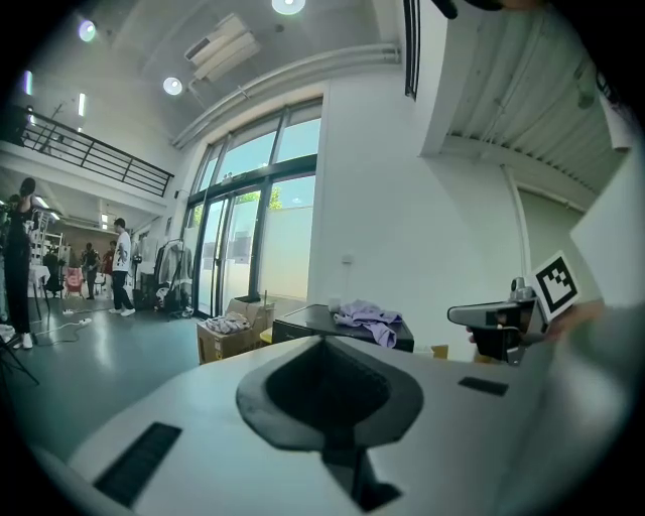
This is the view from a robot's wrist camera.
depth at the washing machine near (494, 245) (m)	no washing machine in this image
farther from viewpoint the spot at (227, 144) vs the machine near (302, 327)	spot at (227, 144)
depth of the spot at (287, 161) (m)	2.07
